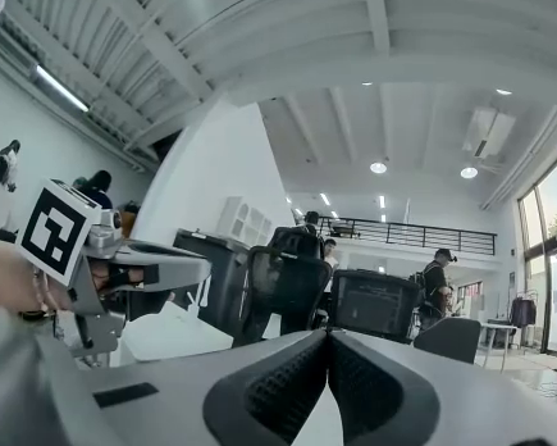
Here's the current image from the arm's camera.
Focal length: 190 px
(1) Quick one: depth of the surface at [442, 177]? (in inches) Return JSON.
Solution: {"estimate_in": 195.1}
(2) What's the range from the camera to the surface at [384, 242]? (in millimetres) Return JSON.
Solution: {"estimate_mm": 5492}
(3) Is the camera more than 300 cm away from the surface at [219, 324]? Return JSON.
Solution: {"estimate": false}
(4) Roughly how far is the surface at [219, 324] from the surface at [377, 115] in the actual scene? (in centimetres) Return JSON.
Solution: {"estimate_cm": 543.2}
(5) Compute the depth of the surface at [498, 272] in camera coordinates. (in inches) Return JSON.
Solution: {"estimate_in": 128.8}
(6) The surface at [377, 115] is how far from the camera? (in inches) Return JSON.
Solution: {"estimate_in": 166.0}
